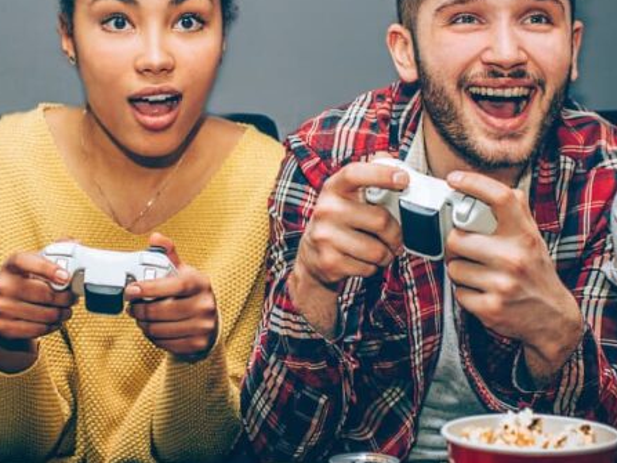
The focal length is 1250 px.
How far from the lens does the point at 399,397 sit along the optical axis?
190 centimetres

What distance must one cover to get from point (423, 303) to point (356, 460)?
53 cm

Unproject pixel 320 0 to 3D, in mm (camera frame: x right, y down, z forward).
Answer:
(20, -362, 1966)

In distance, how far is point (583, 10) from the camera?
6.41ft

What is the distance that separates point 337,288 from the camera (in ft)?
6.11

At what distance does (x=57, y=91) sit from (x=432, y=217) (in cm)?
65

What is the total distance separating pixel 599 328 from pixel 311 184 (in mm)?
485

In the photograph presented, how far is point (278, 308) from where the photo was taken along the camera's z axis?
6.18ft

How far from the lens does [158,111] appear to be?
76.3 inches

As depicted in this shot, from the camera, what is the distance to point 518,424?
129cm

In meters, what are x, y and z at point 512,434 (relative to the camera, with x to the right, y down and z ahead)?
(0.21, 0.20, 1.26)

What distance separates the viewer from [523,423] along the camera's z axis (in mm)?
1293

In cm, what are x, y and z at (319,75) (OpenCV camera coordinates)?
(2, -25, 199)

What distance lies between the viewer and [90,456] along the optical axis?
6.28 ft

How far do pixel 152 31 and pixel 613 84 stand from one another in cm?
74

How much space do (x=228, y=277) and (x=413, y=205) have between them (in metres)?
0.35

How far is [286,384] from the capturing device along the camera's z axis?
1.86m

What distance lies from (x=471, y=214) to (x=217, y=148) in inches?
17.7
